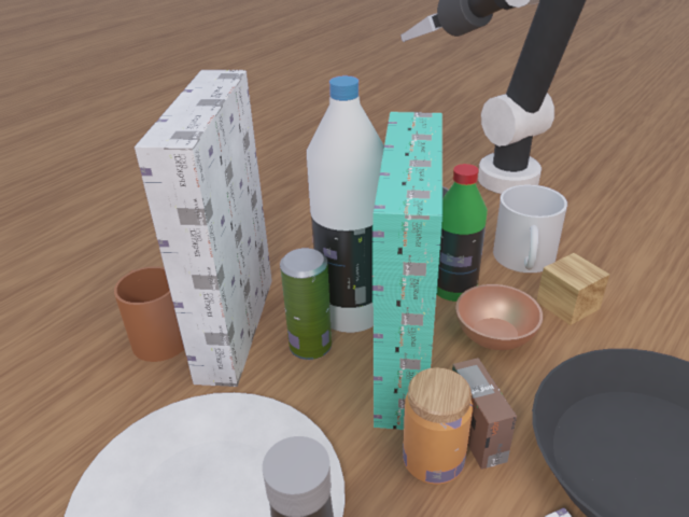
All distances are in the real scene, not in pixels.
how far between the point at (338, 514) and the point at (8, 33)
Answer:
Around 2021 mm, point to point.
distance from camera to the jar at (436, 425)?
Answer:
I'd say 548 mm.
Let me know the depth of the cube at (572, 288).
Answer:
754 mm, roughly.
